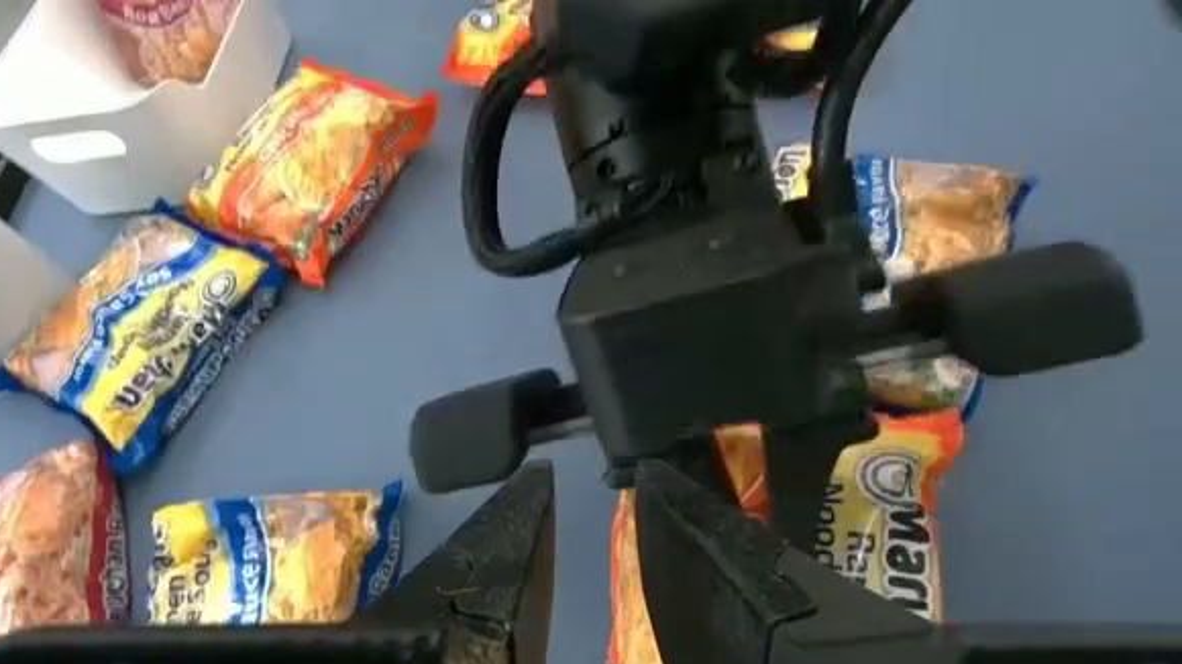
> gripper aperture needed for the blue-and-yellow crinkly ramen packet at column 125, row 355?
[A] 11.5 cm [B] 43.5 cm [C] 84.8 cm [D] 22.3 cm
A
